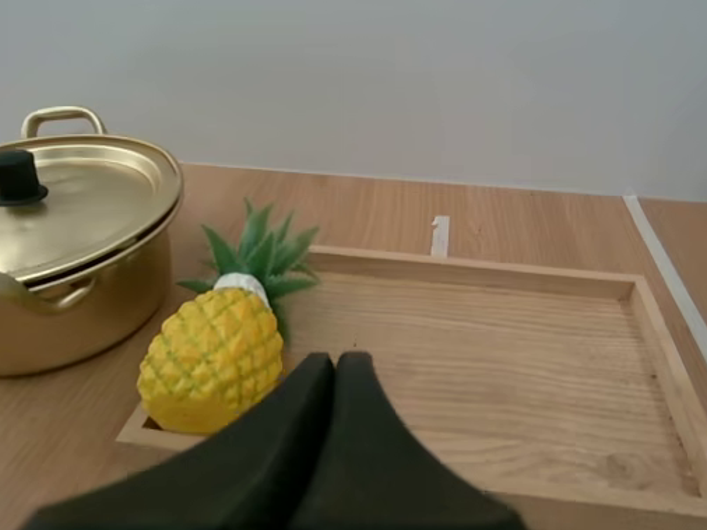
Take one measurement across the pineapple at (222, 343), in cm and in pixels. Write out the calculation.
Physical size: about 11.0 cm
Edge pixels: (182, 431), (274, 231)
Size in pixels = sqrt((274 - 182)^2 + (431 - 231)^2) = 220 px
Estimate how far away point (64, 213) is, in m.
0.292
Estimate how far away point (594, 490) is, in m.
0.220
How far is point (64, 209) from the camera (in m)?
0.295
